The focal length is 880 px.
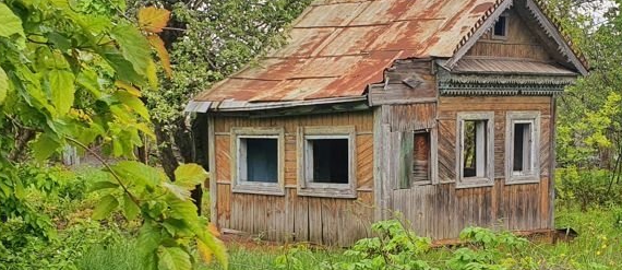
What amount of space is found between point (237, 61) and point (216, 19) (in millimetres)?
933

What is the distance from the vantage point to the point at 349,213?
13.1 metres

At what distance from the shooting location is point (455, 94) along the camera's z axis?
13.7 m

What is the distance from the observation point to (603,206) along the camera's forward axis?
760 inches

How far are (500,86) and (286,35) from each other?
13.3 feet

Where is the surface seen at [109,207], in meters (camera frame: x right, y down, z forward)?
(-0.47, 0.17, 2.10)

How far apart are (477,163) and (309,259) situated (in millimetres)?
5563

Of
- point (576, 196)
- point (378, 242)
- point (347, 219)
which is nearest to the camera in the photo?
point (378, 242)

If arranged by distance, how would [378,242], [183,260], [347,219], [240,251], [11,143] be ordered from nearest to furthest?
[183,260] → [11,143] → [378,242] → [240,251] → [347,219]

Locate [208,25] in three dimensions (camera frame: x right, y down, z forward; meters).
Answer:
(-1.72, -1.85, 15.13)

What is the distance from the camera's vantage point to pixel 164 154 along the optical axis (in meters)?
17.2

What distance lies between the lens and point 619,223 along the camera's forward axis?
15.5m

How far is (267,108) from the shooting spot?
13.6 metres

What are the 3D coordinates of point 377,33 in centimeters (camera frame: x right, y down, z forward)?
(110, -167, 1455)

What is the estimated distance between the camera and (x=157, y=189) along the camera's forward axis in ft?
6.79

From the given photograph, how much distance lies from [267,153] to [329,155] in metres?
1.03

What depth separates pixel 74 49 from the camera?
208cm

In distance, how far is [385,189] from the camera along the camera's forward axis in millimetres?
12821

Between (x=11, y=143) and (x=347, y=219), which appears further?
(x=347, y=219)

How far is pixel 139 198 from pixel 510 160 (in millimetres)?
12966

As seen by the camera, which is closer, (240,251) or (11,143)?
(11,143)

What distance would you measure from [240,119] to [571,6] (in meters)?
13.1
